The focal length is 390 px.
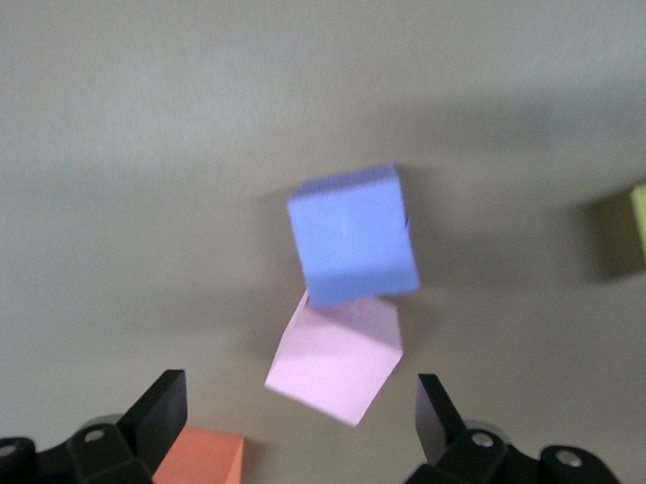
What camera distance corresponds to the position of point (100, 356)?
31.6cm

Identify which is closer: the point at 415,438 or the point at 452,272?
the point at 452,272

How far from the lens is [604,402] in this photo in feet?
0.95

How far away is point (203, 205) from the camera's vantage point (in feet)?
0.88

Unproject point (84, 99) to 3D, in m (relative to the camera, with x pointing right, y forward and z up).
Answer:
(-0.158, 0.253, 0.096)

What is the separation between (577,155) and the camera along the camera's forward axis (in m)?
0.24

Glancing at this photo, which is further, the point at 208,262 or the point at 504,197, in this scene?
the point at 208,262

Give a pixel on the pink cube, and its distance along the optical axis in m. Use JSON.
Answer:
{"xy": [335, 358], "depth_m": 0.228}

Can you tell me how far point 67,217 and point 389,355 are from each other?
0.803ft

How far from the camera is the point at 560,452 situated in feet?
0.32

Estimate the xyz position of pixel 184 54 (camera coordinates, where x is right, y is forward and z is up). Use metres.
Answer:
(-0.088, 0.240, 0.118)

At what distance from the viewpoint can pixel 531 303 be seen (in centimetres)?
27.0

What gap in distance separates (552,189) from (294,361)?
19.3 cm

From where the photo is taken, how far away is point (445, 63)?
0.751 feet

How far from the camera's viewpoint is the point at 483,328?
27.9cm

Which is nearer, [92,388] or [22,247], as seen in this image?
[22,247]

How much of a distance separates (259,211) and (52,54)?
16.3 centimetres

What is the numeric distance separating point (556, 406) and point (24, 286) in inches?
16.51
